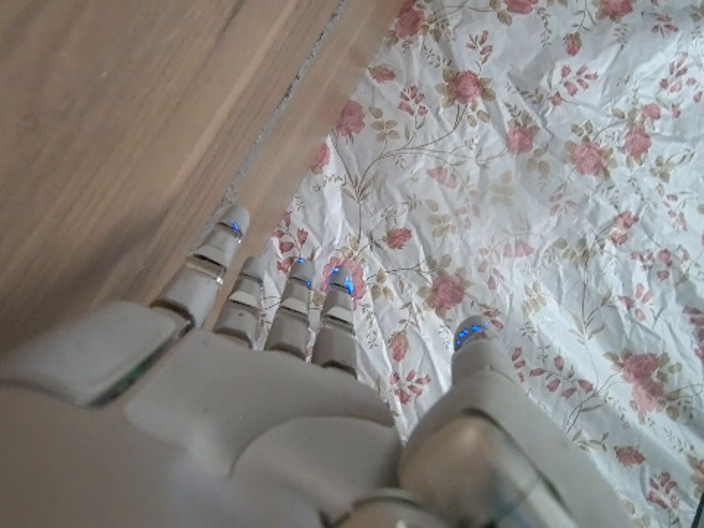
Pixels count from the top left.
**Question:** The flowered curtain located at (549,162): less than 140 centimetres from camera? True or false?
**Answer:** true

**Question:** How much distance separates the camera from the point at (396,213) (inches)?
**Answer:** approx. 22.5 inches

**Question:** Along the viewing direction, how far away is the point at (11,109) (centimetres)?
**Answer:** approx. 8.3 centimetres

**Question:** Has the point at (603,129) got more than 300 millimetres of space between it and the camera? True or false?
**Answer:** true

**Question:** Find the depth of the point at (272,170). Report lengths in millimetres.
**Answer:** approx. 345 millimetres

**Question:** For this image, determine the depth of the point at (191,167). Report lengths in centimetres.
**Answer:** approx. 18.9 centimetres

